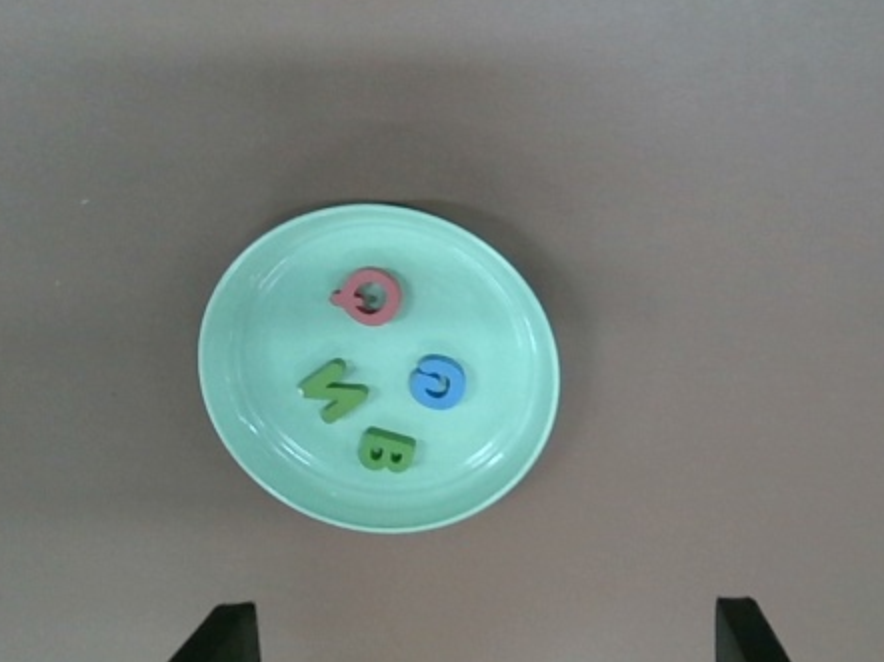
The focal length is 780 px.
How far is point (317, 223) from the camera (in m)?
0.400
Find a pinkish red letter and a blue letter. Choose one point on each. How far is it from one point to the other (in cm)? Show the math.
Pinkish red letter: pixel (369, 295), depth: about 43.2 cm
Blue letter: pixel (437, 383), depth: about 44.5 cm
Gap in the image plane: about 6.2 cm
Depth gap = 44.5 - 43.2 = 1.3 cm
Distance = sqrt(gap in the image plane^2 + depth gap^2) = sqrt(6.2^2 + 1.3^2) = 6.3 cm
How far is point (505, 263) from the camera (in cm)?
40.1
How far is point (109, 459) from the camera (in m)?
0.473
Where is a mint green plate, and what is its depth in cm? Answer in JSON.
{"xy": [255, 417], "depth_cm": 44.9}
